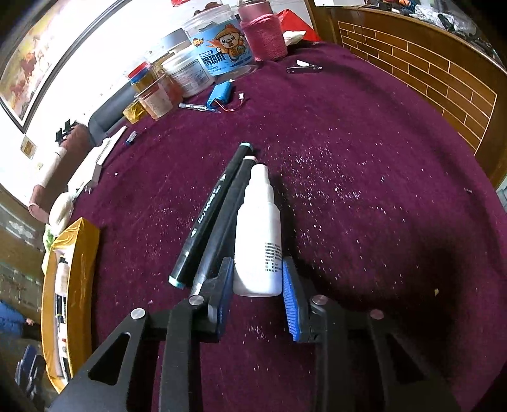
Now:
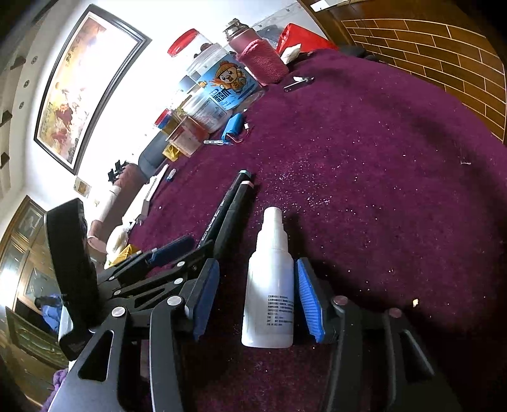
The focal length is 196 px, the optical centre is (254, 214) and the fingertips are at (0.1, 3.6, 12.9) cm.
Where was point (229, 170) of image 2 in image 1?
[218, 140]
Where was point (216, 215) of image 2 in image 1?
[216, 192]
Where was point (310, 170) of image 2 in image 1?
[333, 160]
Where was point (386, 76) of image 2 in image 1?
[403, 91]
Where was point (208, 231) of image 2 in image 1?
[207, 211]
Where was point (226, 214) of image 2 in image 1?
[228, 191]
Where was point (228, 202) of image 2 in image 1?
[230, 177]
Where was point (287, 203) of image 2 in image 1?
[312, 190]
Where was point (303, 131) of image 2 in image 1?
[318, 118]
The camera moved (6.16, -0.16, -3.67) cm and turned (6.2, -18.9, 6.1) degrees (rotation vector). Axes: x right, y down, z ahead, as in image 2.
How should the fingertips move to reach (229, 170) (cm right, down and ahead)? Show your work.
In image 1: (218, 140)
Lens distortion: small
Corrected for the turn = (218, 140) rotated by (-6.2, 18.9, -6.1) degrees = (277, 165)
Parallax in x = 277 - 229 = 48 px
Pixels from centre = 277 - 254 = 23 px
Depth = (focal length × move right - pixels from centre × move ahead) / parallax = (196 × 6.16 - 23 × (-3.67)) / 48 = (1207.36 - (-84.41)) / 48 = 1291.77 / 48 = 26.9 cm
Right of the camera ≈ -3.6 cm
Down from the camera ≈ -6.2 cm
From the fingertips = (right, down, depth) - fingertips = (-3.6, -6.2, 26.9) - (0.1, 3.6, 12.9) = (-3.7, -9.8, 14.0) cm
Between the fingers? no
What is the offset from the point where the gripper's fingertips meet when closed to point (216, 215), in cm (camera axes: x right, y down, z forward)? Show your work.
In image 1: (216, 192)
Lens distortion: small
Corrected for the turn = (216, 192) rotated by (-6.2, 18.9, -6.1) degrees = (280, 214)
Parallax in x = 280 - 216 = 64 px
Pixels from centre = 280 - 254 = 26 px
Depth = (focal length × move right - pixels from centre × move ahead) / parallax = (196 × 6.16 - 26 × (-3.67)) / 64 = (1207.36 - (-95.42)) / 64 = 1302.78 / 64 = 20.4 cm
Right of the camera = (x - centre x) × depth / focal length = (216 - 254) × 20.4 / 196 = -4.0 cm
Down from the camera = (y - centre y) × depth / focal length = (215 - 214) × 20.4 / 196 = 0.1 cm
From the fingertips = (right, down, depth) - fingertips = (-4.0, 0.1, 20.4) - (0.1, 3.6, 12.9) = (-4.1, -3.5, 7.5) cm
Between the fingers? no
